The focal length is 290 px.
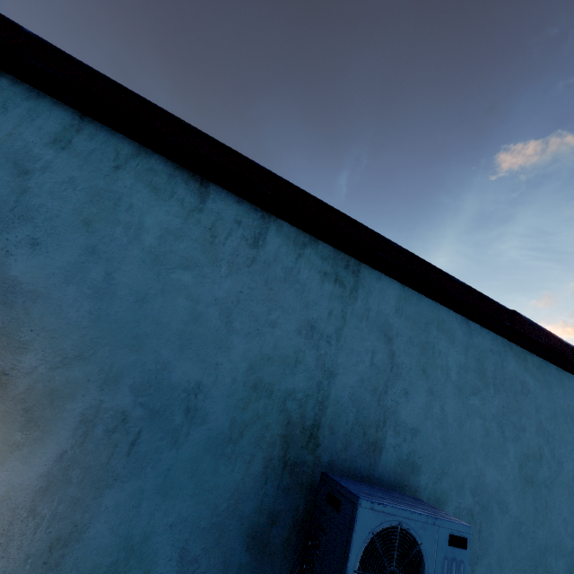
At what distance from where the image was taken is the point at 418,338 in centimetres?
231

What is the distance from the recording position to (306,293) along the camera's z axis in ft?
6.61

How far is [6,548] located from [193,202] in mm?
1848

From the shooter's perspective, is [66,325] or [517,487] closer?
[66,325]

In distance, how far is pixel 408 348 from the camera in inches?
88.7

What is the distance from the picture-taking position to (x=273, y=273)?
1.96m

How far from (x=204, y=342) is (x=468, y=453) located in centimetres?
220

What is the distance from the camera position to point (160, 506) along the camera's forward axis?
1.42 metres

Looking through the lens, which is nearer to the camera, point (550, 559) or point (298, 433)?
point (298, 433)

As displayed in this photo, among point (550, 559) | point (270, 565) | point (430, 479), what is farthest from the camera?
point (550, 559)

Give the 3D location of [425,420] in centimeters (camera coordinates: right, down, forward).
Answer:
(104, 100, 215)

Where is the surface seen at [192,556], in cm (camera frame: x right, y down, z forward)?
(-47, 134, 142)

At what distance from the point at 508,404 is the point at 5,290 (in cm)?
365

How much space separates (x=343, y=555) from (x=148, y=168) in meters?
2.33

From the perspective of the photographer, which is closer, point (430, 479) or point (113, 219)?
point (113, 219)

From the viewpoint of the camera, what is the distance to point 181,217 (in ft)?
5.90

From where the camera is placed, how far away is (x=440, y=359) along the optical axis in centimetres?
236

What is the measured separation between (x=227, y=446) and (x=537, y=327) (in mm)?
3082

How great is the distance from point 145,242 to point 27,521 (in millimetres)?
1376

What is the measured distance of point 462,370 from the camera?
2418 millimetres

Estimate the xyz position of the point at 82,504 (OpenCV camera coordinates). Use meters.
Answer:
(-0.94, 0.99, 1.31)

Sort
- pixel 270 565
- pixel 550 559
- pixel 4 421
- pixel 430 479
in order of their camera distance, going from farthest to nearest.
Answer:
pixel 550 559 → pixel 430 479 → pixel 270 565 → pixel 4 421

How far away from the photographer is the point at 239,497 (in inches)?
61.6
